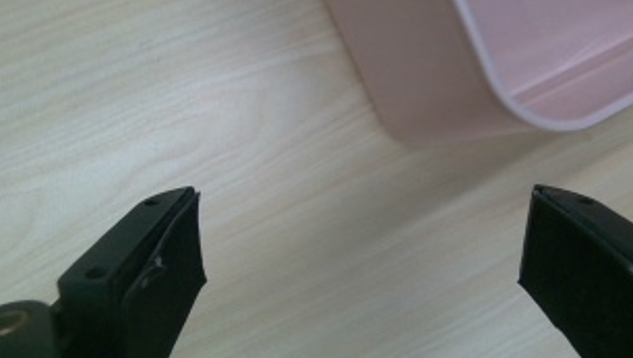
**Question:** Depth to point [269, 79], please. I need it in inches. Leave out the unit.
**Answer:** 9.5

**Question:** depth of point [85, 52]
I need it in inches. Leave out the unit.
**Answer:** 9.0

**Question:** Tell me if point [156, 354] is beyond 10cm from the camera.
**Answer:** No

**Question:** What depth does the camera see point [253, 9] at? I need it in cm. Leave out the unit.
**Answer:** 24.1

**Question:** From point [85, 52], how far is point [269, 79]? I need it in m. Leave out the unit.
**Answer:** 0.094

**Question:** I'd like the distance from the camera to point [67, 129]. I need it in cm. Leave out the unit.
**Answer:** 22.7

